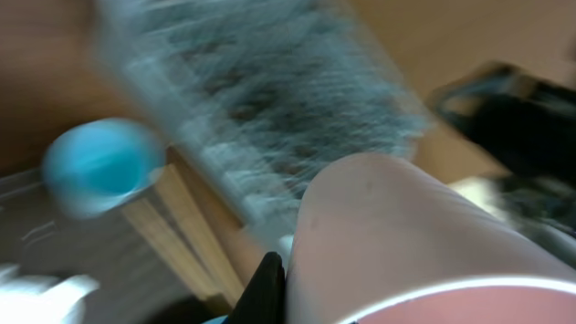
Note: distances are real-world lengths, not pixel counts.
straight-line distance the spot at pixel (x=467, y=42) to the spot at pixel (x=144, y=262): 84.1 cm
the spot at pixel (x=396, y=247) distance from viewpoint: 5.7 cm
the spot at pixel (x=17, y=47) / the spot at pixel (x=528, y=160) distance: 51.5 cm
